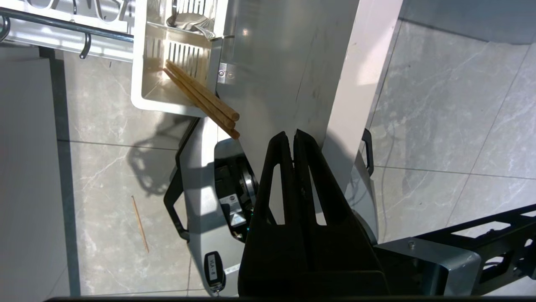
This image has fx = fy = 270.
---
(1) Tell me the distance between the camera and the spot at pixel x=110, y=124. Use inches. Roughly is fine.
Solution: 32 inches
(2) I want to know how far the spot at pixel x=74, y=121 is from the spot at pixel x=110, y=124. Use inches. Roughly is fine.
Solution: 4 inches
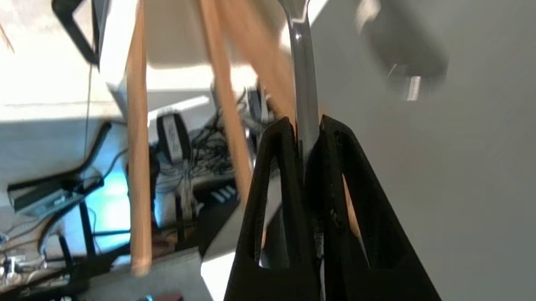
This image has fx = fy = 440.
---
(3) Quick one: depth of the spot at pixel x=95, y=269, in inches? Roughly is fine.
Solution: 14 inches
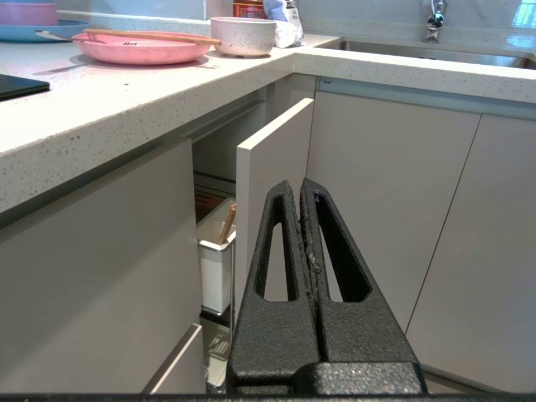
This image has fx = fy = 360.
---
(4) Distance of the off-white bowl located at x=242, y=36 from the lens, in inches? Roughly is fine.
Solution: 23 inches
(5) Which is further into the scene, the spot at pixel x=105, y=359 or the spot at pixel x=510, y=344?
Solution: The spot at pixel x=510, y=344
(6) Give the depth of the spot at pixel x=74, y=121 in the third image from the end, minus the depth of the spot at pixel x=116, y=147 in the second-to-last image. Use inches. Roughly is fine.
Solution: -19 inches
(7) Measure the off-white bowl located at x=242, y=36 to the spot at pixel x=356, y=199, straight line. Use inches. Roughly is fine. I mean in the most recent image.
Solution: 17 inches
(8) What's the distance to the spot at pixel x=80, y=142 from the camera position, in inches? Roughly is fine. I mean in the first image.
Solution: 32 inches
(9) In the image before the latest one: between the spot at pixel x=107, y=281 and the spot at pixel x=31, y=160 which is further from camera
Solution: The spot at pixel x=31, y=160
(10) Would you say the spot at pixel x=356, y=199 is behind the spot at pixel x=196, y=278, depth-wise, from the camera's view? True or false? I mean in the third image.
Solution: True
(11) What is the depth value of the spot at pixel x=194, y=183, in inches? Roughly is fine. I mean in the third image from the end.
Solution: 26 inches
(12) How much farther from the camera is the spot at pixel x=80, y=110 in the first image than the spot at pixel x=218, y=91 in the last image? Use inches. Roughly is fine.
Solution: 12 inches
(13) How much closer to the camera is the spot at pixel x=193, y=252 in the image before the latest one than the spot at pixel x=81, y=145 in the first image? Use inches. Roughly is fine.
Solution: 18 inches
